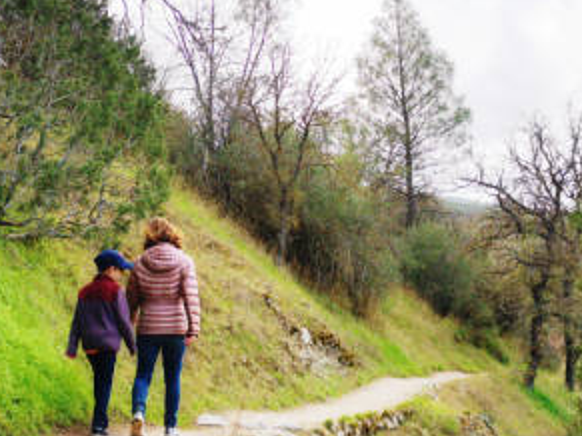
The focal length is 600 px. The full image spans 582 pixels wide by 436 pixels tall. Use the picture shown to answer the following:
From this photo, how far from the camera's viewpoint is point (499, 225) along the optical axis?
2505 centimetres

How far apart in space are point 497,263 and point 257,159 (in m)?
12.4

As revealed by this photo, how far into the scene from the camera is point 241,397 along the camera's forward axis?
967 cm

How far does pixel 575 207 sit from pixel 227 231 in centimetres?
1276

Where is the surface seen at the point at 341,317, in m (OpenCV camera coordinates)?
(1.54, 3.13, 18.38)

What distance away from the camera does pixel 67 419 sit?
628 cm

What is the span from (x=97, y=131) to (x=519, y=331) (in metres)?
25.7

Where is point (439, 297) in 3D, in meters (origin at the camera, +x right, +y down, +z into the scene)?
(6.70, 3.69, 27.25)

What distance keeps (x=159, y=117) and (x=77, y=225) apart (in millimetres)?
2379

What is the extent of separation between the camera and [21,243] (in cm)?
818

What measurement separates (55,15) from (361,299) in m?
14.3

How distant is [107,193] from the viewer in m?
9.10

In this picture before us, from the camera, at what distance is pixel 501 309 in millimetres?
28191

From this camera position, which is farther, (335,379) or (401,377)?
(401,377)

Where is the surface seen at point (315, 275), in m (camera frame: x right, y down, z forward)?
(0.78, 1.97, 19.90)

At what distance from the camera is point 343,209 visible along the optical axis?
20.3 metres

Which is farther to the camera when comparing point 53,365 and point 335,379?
point 335,379

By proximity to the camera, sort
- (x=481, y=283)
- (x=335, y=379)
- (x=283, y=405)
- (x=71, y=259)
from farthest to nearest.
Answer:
(x=481, y=283) > (x=335, y=379) > (x=283, y=405) > (x=71, y=259)

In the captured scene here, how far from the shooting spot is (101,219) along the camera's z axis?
9.02m

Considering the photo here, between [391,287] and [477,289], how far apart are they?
756 centimetres

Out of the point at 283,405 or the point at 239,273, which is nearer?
the point at 283,405

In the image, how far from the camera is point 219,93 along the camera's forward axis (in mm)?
21864

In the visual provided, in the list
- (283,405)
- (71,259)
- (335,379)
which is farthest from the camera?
(335,379)
